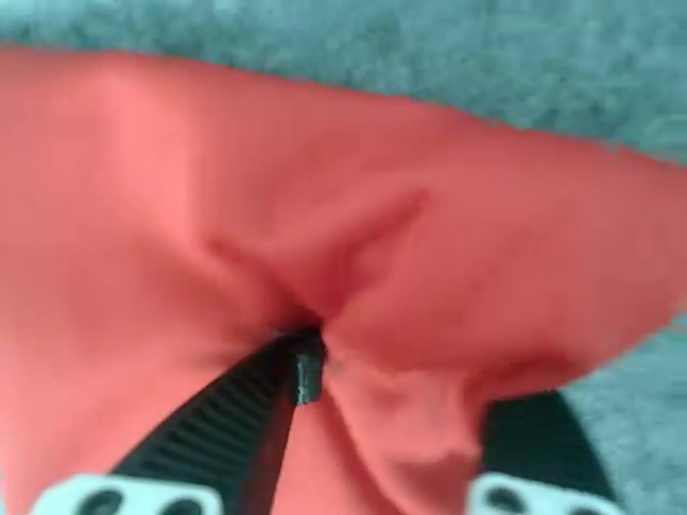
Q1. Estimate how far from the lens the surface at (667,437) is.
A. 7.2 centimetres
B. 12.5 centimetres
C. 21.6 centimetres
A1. B

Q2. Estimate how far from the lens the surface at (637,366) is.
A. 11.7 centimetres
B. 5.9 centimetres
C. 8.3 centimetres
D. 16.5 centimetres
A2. A

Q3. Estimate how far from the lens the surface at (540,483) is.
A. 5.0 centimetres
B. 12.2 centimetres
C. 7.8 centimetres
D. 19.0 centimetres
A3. C

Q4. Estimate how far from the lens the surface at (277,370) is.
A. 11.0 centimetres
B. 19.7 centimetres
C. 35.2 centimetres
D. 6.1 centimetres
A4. A

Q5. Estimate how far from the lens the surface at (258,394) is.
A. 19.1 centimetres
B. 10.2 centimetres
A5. B

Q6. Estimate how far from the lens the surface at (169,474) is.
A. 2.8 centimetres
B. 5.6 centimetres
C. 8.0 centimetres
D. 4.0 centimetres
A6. C

